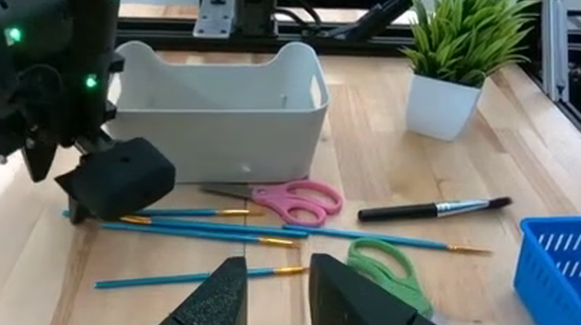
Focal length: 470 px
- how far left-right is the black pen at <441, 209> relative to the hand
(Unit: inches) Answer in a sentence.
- The lateral move that lines the hand up with the black pen at <441, 209> is 6 inches to the right.
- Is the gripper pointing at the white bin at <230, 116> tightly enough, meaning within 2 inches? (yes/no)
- yes
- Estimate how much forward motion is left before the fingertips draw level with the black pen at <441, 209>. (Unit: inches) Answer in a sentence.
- Along where the gripper points, the separation between its tips and the black pen at <441, 209> is 11 inches.
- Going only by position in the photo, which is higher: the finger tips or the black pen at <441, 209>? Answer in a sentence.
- In the photo, the black pen at <441, 209> appears higher than the finger tips.
